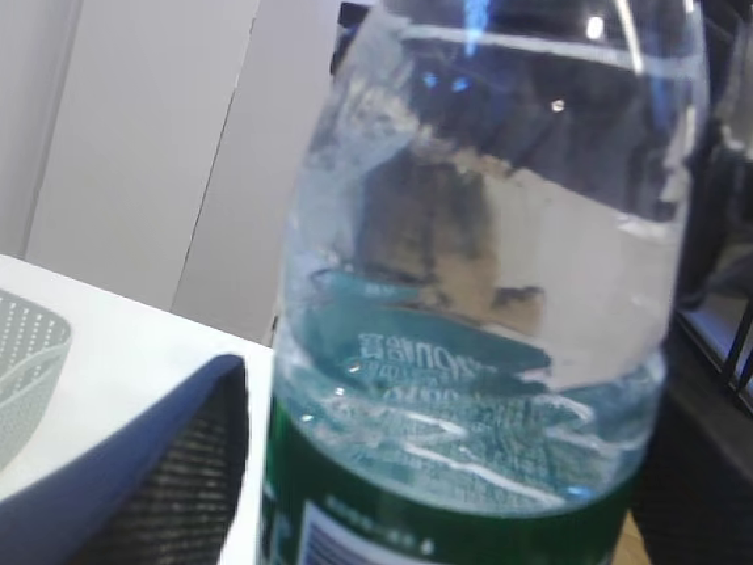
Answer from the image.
- fingertip-to-basket at pixel (36,336) lateral offset (cm; positive means right): -28
- approach-axis distance from the jaw tips to the basket at pixel (36,336) (cm): 30
